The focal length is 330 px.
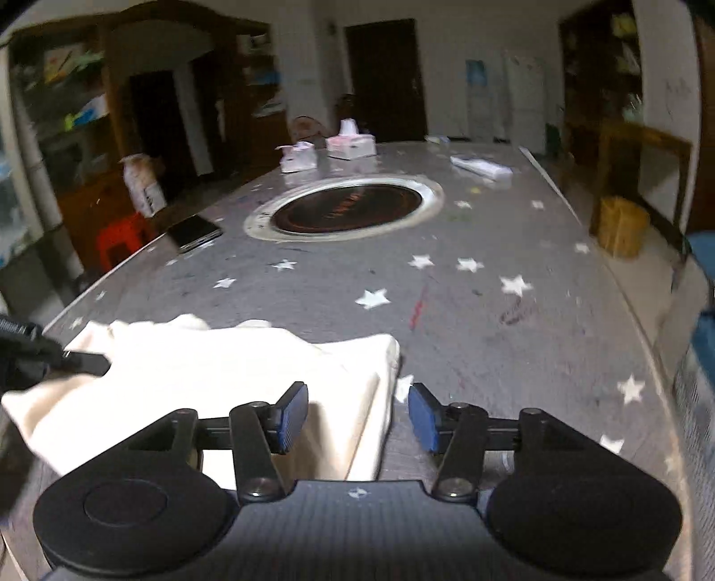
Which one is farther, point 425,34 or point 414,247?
point 425,34

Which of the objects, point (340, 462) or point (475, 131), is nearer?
point (340, 462)

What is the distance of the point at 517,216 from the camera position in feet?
1.287

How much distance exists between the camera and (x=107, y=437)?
146mm

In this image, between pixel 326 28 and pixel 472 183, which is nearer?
pixel 472 183

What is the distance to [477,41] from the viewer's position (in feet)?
10.529

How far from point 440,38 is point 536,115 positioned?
1715 mm

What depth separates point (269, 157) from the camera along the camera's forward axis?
3728 mm

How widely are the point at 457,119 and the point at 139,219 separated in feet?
13.890

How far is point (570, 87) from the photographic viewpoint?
3014mm

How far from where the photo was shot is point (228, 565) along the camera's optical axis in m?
0.035

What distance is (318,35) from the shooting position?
3.175 m

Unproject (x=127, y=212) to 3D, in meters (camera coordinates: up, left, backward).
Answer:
(0.688, 1.622, -1.868)

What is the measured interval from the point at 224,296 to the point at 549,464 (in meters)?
0.318

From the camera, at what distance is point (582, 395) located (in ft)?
0.546

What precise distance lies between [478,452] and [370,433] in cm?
8.7

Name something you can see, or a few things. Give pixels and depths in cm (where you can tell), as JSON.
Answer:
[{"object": "grey star-patterned tablecloth", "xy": [469, 322], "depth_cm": 23.8}, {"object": "cream-white garment", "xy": [215, 371]}, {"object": "round black induction hob", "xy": [344, 210], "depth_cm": 48.4}, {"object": "red stool", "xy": [121, 237], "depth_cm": 159.5}, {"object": "dark phone", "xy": [195, 233], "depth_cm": 48.3}]

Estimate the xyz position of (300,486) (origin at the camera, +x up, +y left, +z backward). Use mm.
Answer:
(-34, 11, -56)
